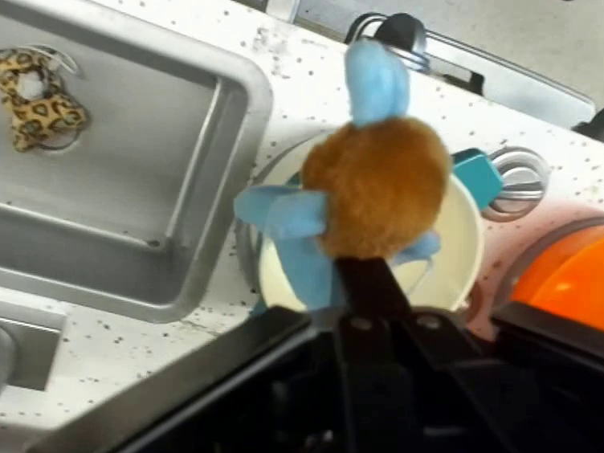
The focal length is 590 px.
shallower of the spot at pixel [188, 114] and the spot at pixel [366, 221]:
The spot at pixel [366, 221]
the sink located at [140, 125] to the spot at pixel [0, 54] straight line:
9.4 cm
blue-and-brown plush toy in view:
YES
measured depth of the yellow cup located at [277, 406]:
No yellow cup in this image
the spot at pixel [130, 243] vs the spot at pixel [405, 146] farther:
The spot at pixel [130, 243]
